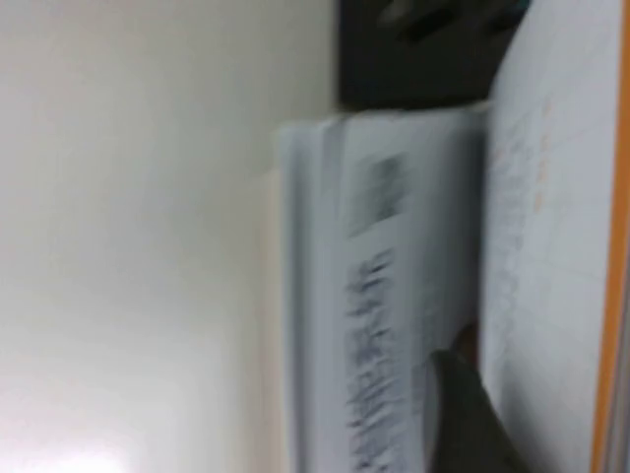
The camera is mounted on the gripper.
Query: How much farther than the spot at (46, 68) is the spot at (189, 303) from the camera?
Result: about 2.1 inches
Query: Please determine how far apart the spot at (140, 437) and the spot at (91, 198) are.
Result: about 3.6 inches
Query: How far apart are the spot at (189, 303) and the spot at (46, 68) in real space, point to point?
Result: about 4.0 inches
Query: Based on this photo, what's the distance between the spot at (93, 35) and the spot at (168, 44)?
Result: about 1.3 inches
